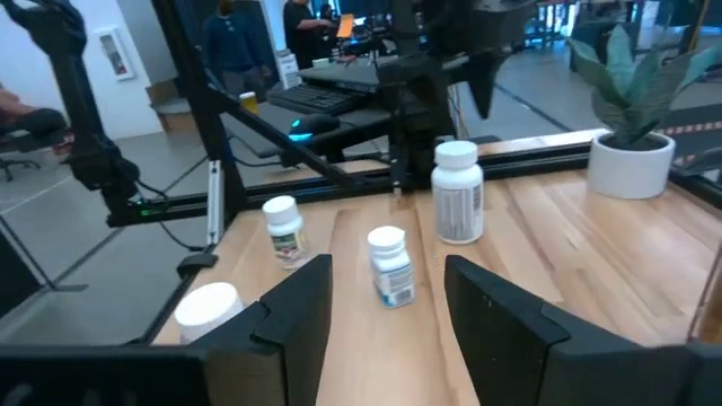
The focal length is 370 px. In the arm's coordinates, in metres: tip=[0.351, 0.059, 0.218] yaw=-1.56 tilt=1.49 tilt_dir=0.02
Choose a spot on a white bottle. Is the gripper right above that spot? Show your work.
White bottle: at (457, 175)
Spot straight below the gripper: below the image
Error right in the image ≈ 0.096 m
Error up in the image ≈ 0.337 m
Image right, in the arm's axes = (cos(yaw), sin(yaw)) = (cos(-1.56), sin(-1.56)) = (0.011, -1.000)
Image up, in the arm's axes = (-sin(yaw), cos(yaw)) = (1.000, 0.011)
Move = error right × image right + error up × image up = 0.096 × (0.011, -1.000) + 0.337 × (1.000, 0.011) = (0.338, -0.092) m
Target = tip + move = (0.351, 0.059) + (0.338, -0.092) = (0.689, -0.033) m
Length of the move = √(0.338² + (-0.092)²) = 0.350 m
Lined up (within 0.02 m)? 0.350 ≥ 0.02, so no
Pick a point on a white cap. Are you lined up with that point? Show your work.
White cap: at (457, 152)
Spot straight below the gripper: below the image
Error right in the image ≈ 0.098 m
Error up in the image ≈ 0.342 m
Image right, in the arm's axes = (cos(yaw), sin(yaw)) = (cos(-1.56), sin(-1.56)) = (0.011, -1.000)
Image up, in the arm's axes = (-sin(yaw), cos(yaw)) = (1.000, 0.011)
Move = error right × image right + error up × image up = 0.098 × (0.011, -1.000) + 0.342 × (1.000, 0.011) = (0.343, -0.094) m
Target = tip + move = (0.351, 0.059) + (0.343, -0.094) = (0.694, -0.035) m
Length of the move = √(0.343² + (-0.094)²) = 0.356 m
Lined up (within 0.02 m)? 0.356 ≥ 0.02, so no
